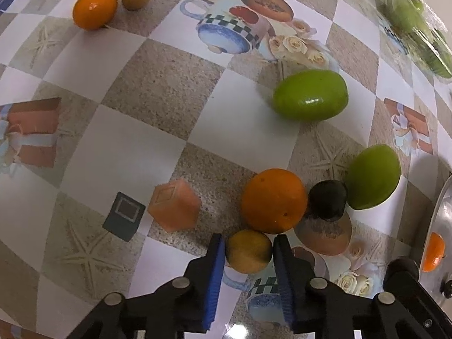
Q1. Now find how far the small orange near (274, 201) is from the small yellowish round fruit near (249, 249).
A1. around 2.9 centimetres

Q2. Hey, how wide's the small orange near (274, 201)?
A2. around 3.6 centimetres

